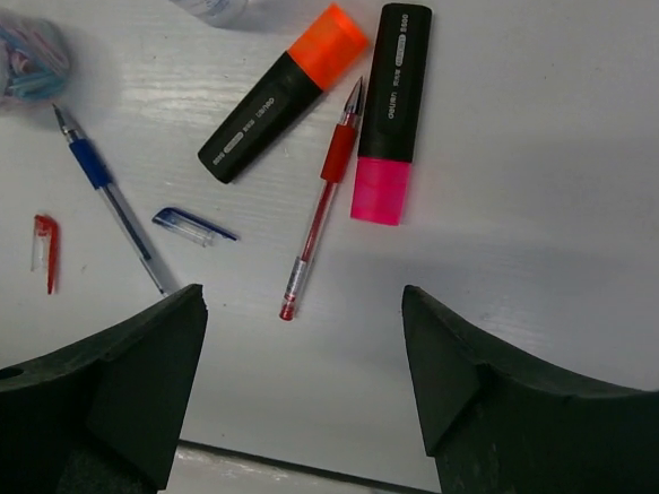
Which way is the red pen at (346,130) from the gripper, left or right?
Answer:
Right.
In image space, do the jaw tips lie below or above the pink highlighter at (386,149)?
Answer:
Below.
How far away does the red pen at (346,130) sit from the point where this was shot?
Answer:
About 22.6 cm.
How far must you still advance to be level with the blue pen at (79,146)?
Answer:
About 12.0 cm.
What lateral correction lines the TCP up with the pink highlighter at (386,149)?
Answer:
Right by 3.7 cm.
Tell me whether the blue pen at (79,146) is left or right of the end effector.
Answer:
Left.
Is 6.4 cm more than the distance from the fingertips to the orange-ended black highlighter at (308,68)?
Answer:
Nope.
